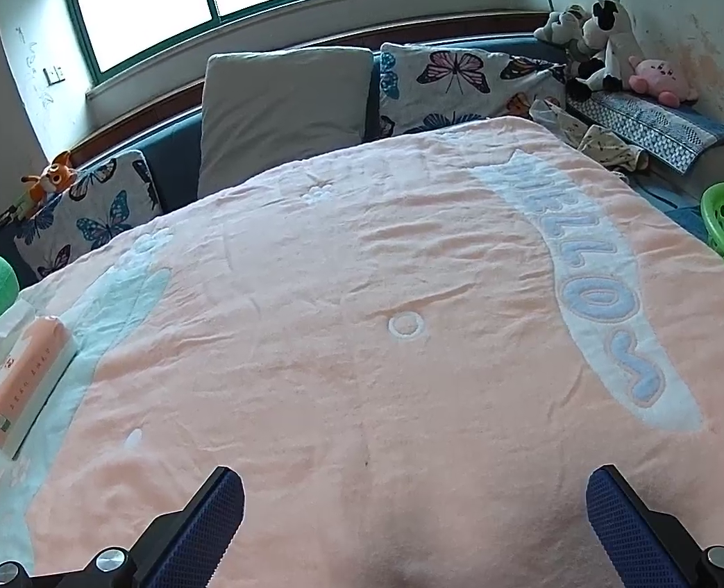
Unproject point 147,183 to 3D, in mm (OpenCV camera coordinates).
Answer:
(-678, -363, 1200)

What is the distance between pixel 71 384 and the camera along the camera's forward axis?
0.363 m

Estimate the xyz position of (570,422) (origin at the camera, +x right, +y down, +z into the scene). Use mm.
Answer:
(115, 69, 209)

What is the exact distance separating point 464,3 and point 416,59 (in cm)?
91.3

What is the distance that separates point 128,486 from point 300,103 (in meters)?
1.112

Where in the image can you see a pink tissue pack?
(21, 380)

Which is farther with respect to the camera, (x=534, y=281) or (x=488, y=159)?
(x=488, y=159)

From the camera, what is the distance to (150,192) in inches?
47.85

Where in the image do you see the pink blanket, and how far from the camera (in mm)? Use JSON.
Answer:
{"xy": [377, 364], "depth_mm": 279}

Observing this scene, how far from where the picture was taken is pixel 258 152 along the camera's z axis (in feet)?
3.753

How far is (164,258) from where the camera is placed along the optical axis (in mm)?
494

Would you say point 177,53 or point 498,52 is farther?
point 177,53

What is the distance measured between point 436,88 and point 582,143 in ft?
1.448

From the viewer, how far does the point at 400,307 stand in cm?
31.5

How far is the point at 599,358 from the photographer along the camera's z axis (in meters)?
0.237

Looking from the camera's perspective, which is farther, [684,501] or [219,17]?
[219,17]

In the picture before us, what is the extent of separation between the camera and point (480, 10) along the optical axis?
1.654 m

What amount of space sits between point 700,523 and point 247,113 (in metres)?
1.277

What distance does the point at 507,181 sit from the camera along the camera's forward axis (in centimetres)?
44.3
